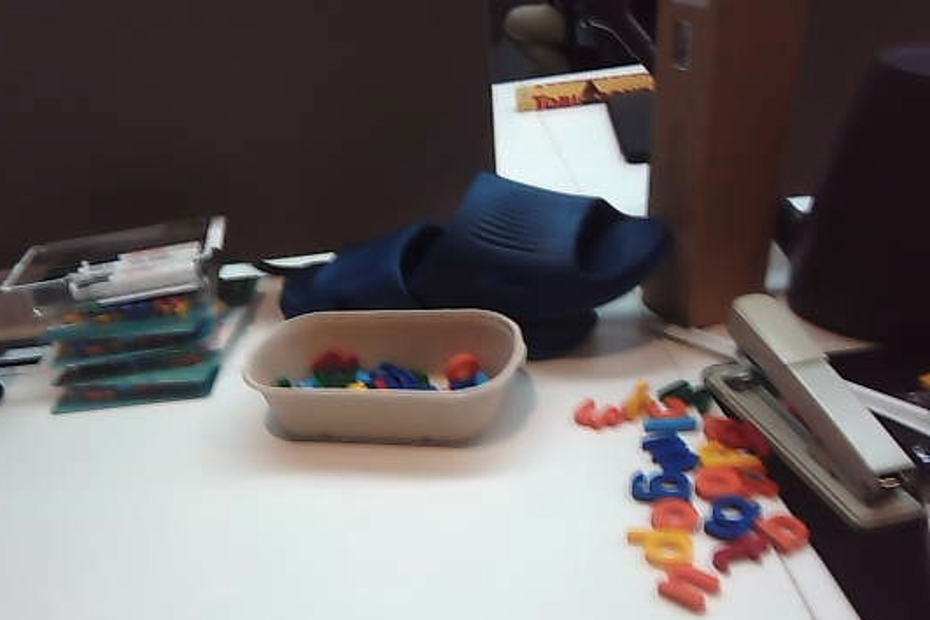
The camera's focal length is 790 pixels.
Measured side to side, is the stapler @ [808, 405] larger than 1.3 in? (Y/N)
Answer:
Y.
